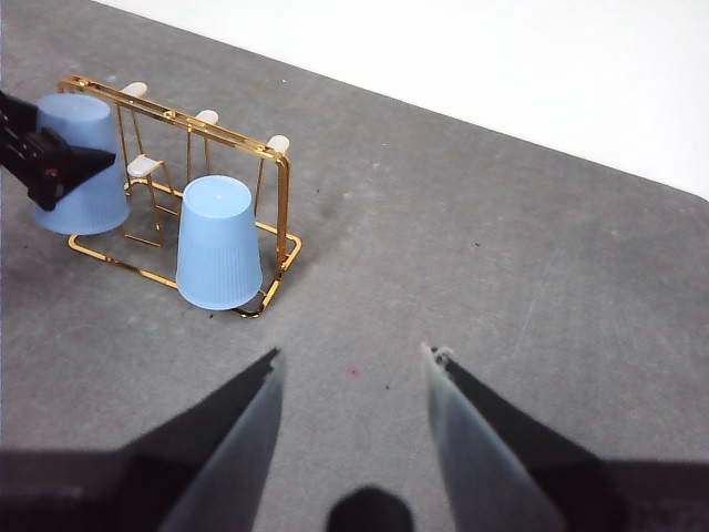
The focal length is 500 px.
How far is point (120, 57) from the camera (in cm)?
77.5
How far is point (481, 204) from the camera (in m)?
0.710
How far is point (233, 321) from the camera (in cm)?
51.5
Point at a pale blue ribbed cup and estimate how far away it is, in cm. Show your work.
Location: (219, 277)
Edges: (219, 175), (219, 309)
Size in the image = 309 − 175 = 134 px
Actual size ≈ 12.3 cm
Depth = focal length × actual size ÷ size in the image = 500 × 12.3 ÷ 134 = 45.9 cm
